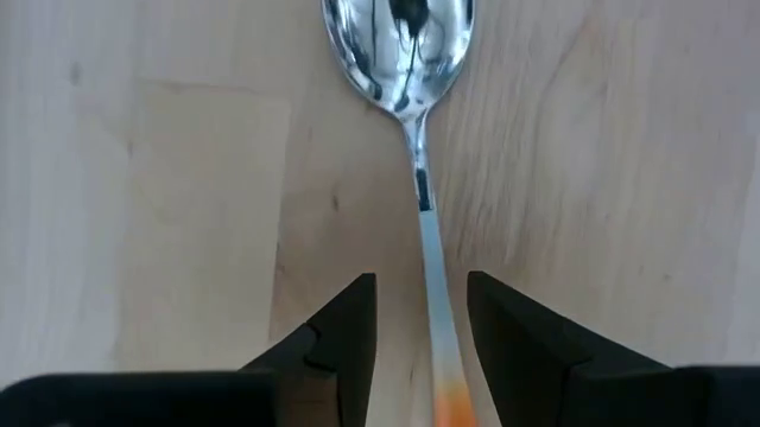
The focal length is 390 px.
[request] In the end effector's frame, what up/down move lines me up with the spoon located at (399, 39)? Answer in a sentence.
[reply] The up/down move of the end effector in its own frame that lines it up with the spoon located at (399, 39) is 6.5cm up.
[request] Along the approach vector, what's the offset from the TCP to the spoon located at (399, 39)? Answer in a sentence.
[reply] The spoon located at (399, 39) lies ahead of the gripper tips, along the gripper axis, by 1.7cm.
